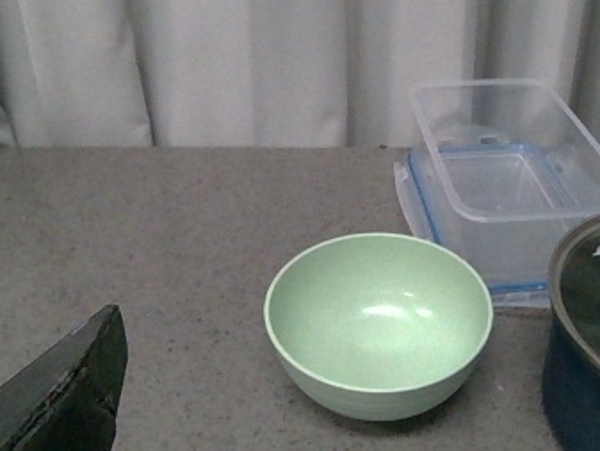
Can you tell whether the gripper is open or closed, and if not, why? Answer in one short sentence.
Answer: No, because only one dark finger-like part is visible at the lower left edge.
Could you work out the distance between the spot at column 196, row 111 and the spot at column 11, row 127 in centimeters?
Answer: Approximately 19.0 cm
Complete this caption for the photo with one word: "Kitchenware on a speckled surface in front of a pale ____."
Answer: Curtain
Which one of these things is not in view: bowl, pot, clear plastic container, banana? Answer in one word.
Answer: Banana
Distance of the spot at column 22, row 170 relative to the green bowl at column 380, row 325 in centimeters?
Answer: Approximately 39.5 cm
